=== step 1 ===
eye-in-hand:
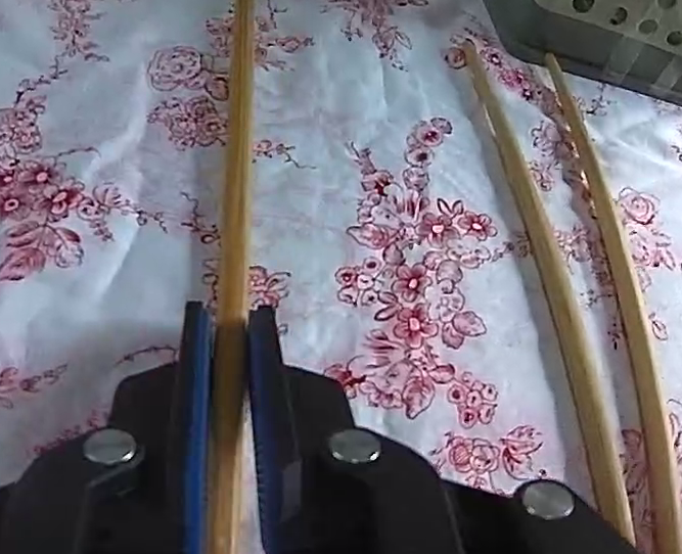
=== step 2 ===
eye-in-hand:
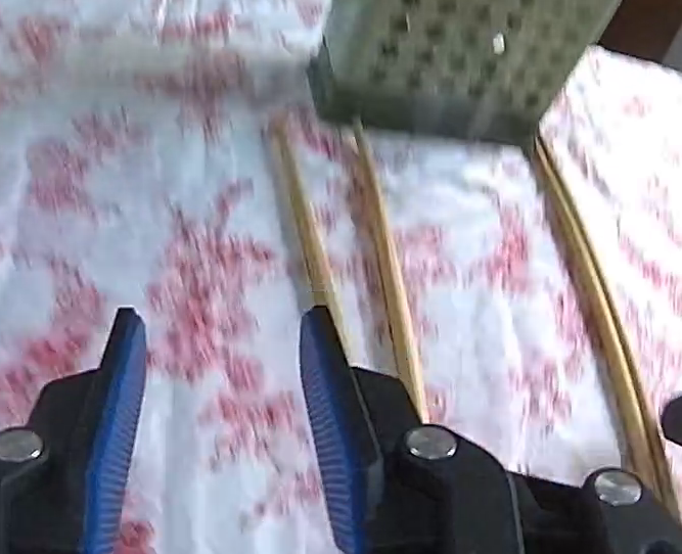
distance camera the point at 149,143 Roughly 9.7 inches
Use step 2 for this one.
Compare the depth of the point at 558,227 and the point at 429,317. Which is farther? The point at 558,227
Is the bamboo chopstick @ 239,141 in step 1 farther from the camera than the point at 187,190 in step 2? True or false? False
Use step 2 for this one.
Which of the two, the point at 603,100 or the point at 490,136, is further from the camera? The point at 603,100
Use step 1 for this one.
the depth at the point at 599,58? Roughly 9.0 inches
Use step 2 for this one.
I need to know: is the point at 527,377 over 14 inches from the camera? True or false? False
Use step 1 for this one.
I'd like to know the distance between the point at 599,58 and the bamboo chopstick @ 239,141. Roughly 6.3 inches
